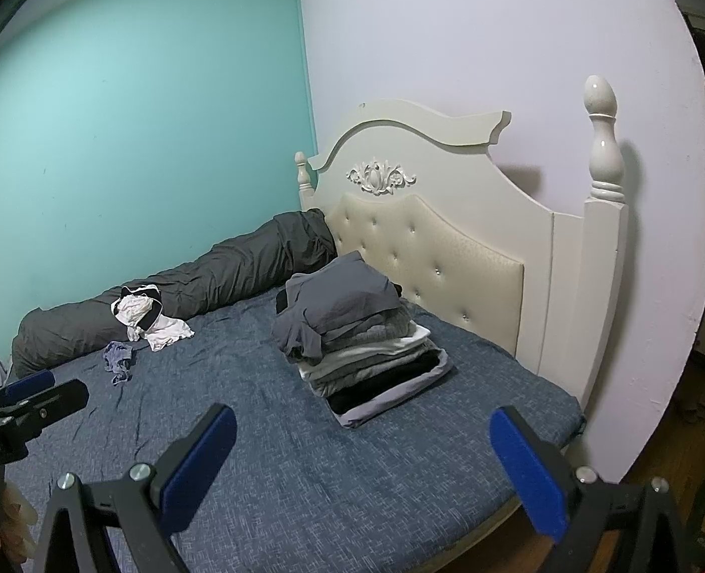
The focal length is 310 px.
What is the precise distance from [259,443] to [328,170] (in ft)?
3.375

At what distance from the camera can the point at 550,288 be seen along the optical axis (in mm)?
500

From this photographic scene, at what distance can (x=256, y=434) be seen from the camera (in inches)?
21.96

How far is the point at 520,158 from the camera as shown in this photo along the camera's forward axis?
1.852 ft

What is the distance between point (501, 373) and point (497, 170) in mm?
405

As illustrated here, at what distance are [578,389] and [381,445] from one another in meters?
0.398

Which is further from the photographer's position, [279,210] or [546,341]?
[279,210]

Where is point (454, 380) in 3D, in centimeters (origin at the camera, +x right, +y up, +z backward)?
(20.2, -18.4, -56.8)

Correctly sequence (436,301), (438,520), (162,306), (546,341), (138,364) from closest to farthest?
1. (438,520)
2. (546,341)
3. (436,301)
4. (138,364)
5. (162,306)

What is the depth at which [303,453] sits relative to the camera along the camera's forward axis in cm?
48.5

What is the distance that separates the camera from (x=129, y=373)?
81.3 cm

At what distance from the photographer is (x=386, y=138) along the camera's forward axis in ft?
2.658

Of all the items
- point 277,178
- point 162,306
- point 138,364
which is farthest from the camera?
point 277,178

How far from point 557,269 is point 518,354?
23.5 cm

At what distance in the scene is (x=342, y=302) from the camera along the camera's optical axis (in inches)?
20.48

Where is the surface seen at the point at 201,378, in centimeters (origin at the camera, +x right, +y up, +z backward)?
(-43.1, -25.0, -77.2)

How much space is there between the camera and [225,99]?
1243 millimetres

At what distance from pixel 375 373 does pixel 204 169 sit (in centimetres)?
130.4

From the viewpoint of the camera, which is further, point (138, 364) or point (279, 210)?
point (279, 210)

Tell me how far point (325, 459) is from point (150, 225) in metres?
1.358

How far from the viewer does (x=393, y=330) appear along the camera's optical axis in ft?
1.755

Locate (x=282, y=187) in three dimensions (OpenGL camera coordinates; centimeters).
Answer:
(-35.7, 51.4, -150.4)

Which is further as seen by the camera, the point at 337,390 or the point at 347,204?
the point at 347,204
